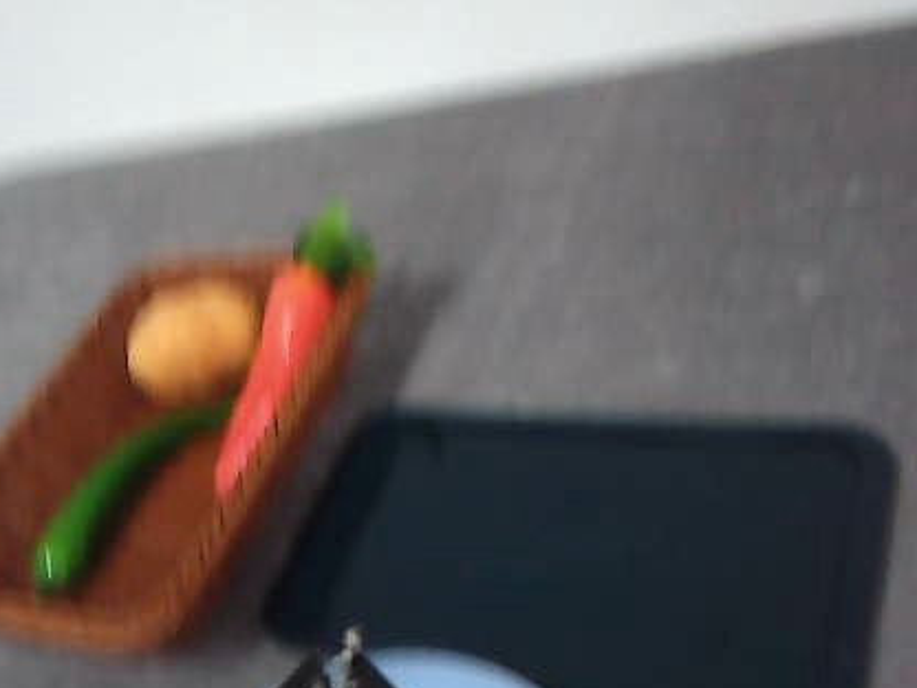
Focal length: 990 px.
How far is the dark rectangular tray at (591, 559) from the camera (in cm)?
46.2
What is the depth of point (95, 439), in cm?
61.9
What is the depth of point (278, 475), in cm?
54.5
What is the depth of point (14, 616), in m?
0.474
